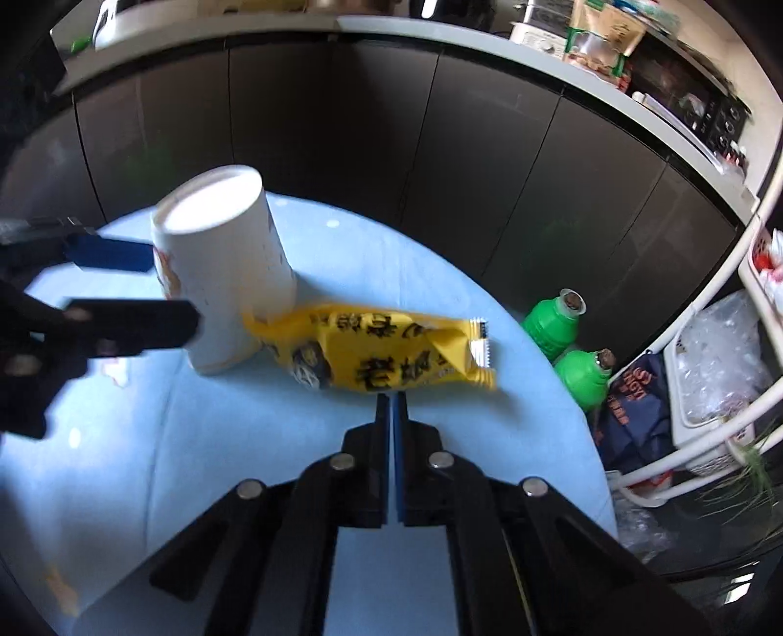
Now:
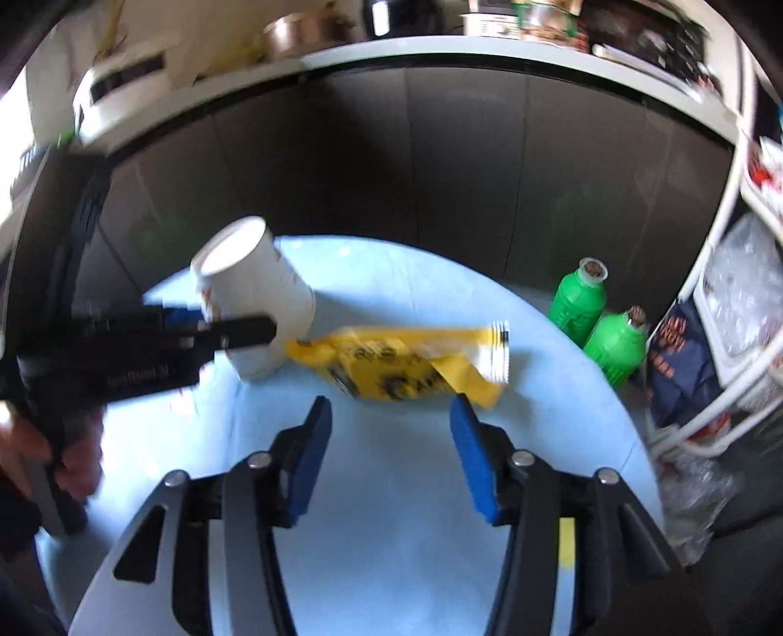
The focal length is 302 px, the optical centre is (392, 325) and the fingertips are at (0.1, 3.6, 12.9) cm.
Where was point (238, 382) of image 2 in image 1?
[181, 359]
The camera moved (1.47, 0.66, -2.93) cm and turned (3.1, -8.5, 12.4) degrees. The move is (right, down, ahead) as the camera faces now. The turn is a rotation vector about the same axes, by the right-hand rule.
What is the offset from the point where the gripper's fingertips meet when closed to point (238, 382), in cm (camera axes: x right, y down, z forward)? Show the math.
Match in image 1: (181, 359)
Lens distortion: too large to triangulate
Estimated depth ~ 17.0 cm
Right of the camera ~ -9.7 cm
Down from the camera ~ 3.6 cm
From the fingertips = (right, down, depth) - fingertips = (-9.7, 3.6, 17.0) - (0.1, 3.6, 12.9) = (-9.8, 0.0, 4.1) cm
Would closing now pinch that exact spot? no
